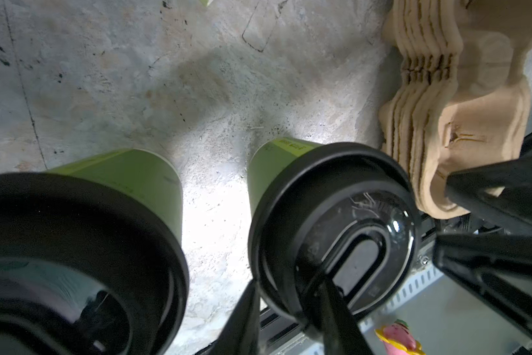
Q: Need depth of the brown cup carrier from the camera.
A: The brown cup carrier appears at a camera distance of 17.9 cm.
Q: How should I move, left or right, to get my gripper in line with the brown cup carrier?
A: Aligning the TCP with the brown cup carrier requires a shift to the right.
